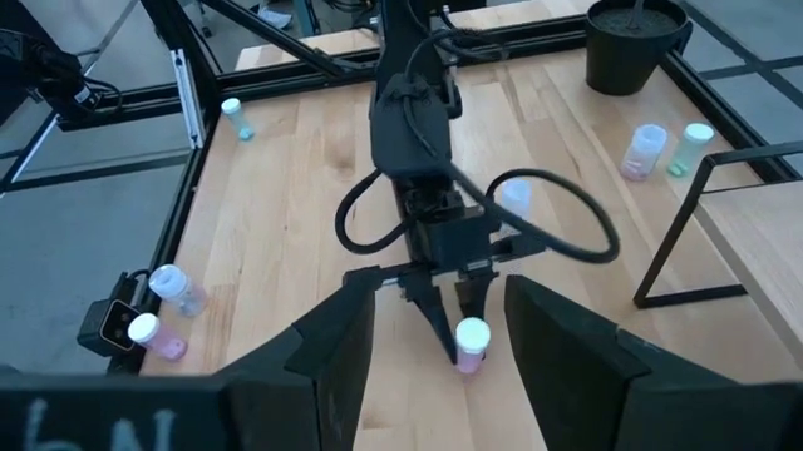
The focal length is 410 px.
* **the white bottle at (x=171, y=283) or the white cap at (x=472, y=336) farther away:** The white bottle.
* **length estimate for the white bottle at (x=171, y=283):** 7 centimetres.
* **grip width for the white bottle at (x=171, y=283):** 3 centimetres.
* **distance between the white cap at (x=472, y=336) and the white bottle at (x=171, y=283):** 31 centimetres.
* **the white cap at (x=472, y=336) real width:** 3 centimetres.
